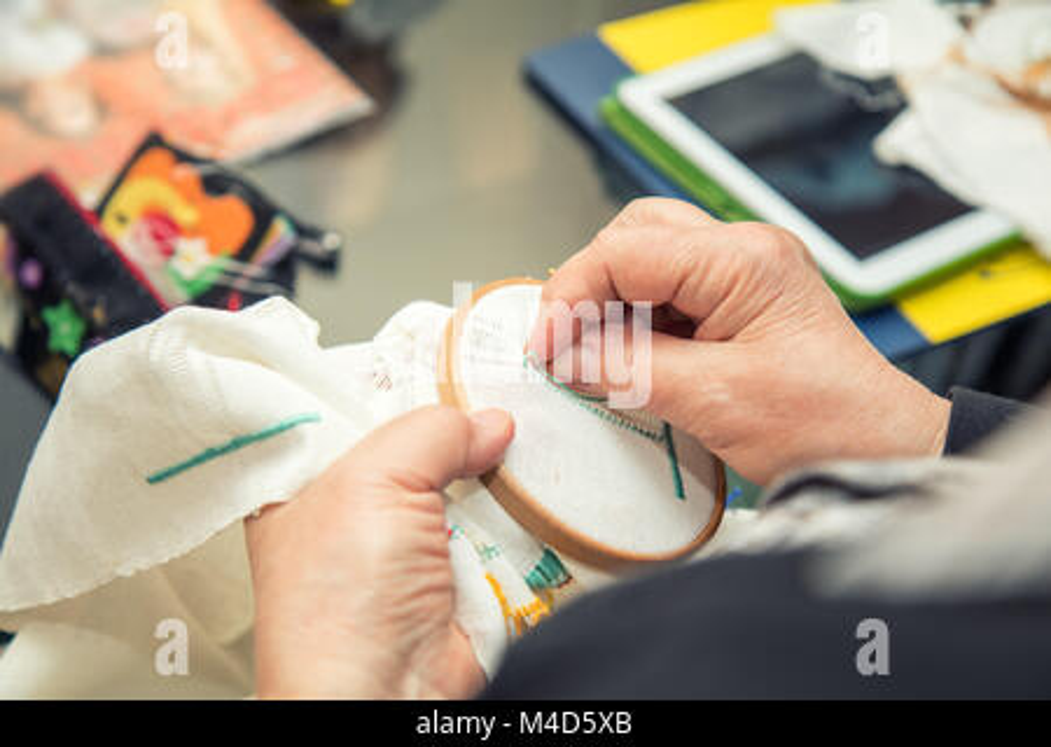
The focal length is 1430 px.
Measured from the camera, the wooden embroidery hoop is 21.8 inches away.
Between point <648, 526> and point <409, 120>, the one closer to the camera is point <648, 526>.
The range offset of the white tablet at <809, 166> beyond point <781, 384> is 7.5 inches.
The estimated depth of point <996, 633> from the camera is 16.6 inches.
